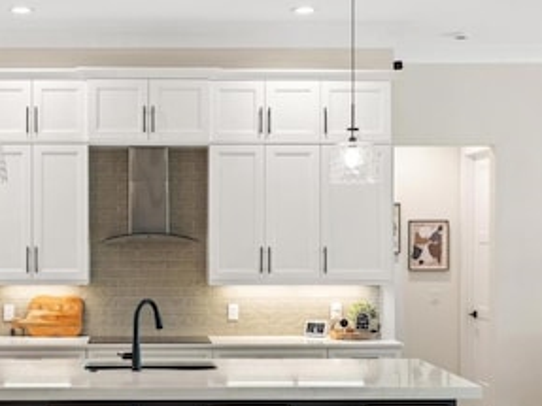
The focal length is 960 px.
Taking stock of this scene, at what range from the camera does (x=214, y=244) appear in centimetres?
686

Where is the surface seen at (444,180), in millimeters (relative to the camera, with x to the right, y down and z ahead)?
(1622, -207, 9368)

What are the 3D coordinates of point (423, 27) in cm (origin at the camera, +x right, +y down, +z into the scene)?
(109, -127, 722)

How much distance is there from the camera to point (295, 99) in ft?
22.9

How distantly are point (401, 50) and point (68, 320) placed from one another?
11.1 feet

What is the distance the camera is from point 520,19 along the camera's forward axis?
7049 millimetres

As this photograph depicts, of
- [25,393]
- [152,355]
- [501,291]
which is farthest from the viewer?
[501,291]

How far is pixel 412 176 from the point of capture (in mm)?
9339

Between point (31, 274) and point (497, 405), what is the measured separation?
3.95m

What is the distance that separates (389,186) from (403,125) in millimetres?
1030

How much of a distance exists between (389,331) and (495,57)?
2.48 meters

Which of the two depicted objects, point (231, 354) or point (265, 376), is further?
point (231, 354)

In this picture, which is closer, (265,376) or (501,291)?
(265,376)

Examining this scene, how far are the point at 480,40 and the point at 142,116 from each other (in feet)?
9.01

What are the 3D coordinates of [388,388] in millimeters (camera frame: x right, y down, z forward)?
(519, 829, 4354)

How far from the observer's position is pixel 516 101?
809 centimetres

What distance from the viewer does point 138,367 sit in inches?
186

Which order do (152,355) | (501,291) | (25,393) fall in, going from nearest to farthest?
(25,393), (152,355), (501,291)

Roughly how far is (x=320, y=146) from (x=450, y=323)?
309cm

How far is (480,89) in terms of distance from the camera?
8.06 m

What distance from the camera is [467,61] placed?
801 centimetres

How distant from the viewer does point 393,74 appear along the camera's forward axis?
7.12m

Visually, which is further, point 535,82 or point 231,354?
point 535,82
